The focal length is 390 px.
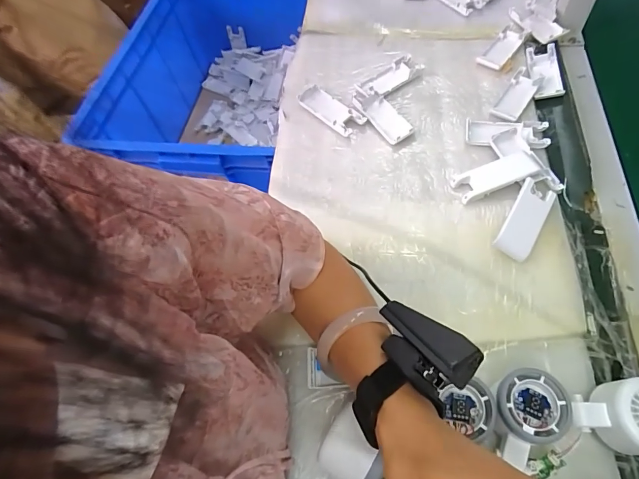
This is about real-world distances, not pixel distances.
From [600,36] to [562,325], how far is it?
1027 mm

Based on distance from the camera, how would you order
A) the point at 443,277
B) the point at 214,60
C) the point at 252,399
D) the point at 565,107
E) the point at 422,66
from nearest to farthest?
the point at 252,399 < the point at 443,277 < the point at 565,107 < the point at 422,66 < the point at 214,60

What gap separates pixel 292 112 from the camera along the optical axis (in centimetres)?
56.4

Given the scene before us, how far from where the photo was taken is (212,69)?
103.9 centimetres

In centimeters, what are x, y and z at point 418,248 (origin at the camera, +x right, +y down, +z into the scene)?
(11.3, 1.1, 42.9)

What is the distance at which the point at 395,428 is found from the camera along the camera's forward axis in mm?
227

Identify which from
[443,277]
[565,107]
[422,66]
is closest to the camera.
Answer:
[443,277]

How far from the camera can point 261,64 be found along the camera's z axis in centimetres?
99.4

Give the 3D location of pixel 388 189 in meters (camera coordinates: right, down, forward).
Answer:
(0.087, -0.062, 0.477)

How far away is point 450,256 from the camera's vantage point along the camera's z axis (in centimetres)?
41.9

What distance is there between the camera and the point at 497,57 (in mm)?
562

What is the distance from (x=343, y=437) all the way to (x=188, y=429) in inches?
5.03

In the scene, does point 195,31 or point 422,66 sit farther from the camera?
point 195,31

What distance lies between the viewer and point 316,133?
0.54 metres

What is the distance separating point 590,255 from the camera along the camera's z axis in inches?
16.19

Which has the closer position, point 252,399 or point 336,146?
point 252,399

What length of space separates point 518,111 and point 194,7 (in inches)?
32.13

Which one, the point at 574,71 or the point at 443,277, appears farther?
the point at 574,71

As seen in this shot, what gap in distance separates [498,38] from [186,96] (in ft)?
2.59

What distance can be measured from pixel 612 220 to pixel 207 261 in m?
0.45

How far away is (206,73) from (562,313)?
100.7 cm

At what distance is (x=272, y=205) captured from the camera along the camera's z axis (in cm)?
32.8

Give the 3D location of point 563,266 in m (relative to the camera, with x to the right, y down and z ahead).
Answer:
(0.264, 0.030, 0.393)
